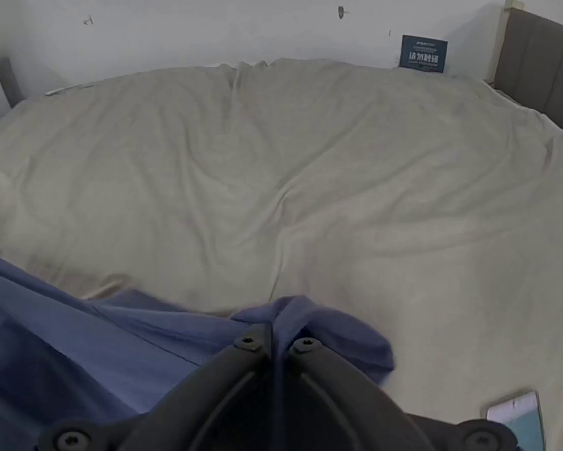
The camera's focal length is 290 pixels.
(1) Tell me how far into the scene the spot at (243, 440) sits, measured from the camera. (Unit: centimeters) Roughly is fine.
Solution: 7 centimeters
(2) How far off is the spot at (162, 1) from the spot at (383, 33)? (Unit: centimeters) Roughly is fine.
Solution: 79 centimeters
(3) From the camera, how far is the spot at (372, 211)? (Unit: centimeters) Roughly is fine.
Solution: 37 centimeters
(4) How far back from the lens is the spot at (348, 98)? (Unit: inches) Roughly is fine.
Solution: 24 inches
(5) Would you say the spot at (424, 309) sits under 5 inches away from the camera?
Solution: no
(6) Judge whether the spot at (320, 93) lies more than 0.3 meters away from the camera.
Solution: yes
